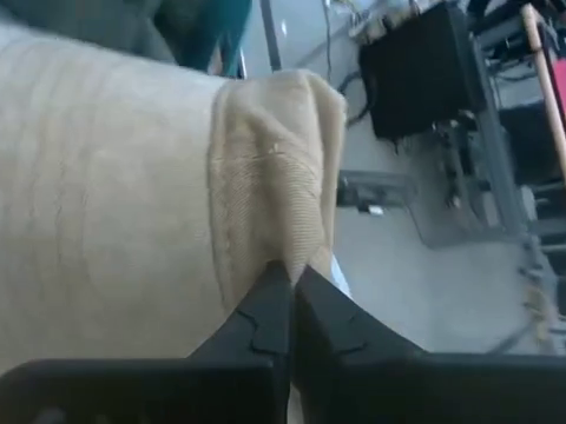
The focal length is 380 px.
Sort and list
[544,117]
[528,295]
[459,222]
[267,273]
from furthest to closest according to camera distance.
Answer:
1. [528,295]
2. [459,222]
3. [544,117]
4. [267,273]

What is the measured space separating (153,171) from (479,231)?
116.69 inches

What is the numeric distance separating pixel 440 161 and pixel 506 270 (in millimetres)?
1307

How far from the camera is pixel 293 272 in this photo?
9.9 cm

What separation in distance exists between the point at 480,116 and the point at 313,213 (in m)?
2.695

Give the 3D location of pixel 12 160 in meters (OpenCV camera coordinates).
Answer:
(-0.095, -0.018, 0.127)

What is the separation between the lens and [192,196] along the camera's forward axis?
0.123m

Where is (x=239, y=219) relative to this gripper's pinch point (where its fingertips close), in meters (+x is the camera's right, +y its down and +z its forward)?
(-0.015, -0.017, 0.007)

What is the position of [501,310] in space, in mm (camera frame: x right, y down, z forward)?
(1859, 842, 3379)

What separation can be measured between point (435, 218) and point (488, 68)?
1.010 m

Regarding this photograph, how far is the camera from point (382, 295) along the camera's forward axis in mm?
2274

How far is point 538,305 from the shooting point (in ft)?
11.405

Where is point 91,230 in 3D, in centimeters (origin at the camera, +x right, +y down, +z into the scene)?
(-6.4, 0.6, 12.3)

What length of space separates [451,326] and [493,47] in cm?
185.1

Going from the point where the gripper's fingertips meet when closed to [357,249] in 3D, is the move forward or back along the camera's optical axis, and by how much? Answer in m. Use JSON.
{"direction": "forward", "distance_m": 2.049}

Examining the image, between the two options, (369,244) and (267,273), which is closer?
(267,273)

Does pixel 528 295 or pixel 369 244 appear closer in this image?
pixel 369 244

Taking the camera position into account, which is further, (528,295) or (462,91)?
(528,295)

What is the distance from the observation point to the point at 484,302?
3175 millimetres

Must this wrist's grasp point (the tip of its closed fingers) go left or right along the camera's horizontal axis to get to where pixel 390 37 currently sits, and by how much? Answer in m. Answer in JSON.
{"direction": "right", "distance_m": 0.617}

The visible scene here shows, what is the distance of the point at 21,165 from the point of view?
0.415 feet

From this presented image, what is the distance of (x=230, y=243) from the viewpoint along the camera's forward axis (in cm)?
11.6

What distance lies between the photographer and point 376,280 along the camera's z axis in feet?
7.352

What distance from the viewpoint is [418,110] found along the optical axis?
224.1 centimetres

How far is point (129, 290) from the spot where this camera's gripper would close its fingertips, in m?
0.055

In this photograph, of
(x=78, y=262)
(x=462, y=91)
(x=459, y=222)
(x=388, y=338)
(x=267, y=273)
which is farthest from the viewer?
(x=459, y=222)

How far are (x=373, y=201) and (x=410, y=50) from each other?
118.8 cm
